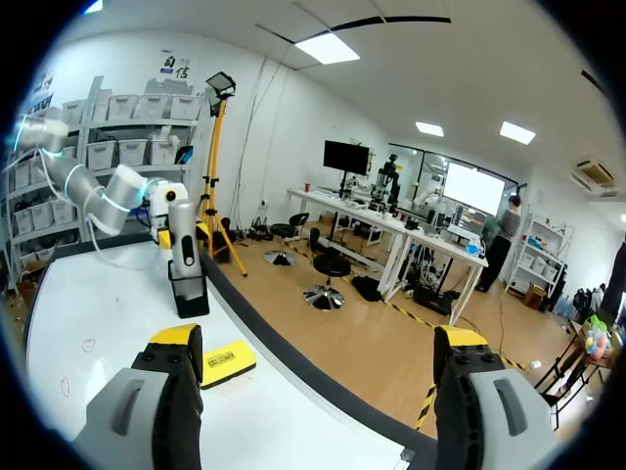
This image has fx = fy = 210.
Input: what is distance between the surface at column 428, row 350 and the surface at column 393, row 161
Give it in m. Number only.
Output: 3.41
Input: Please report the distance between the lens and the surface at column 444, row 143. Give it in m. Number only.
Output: 4.11
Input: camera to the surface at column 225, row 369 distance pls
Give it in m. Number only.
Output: 0.24
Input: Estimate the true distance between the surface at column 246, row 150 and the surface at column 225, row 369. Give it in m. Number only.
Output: 2.75
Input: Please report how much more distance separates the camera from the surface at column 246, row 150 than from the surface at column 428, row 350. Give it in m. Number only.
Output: 1.15
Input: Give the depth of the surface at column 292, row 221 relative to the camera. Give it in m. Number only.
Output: 2.02
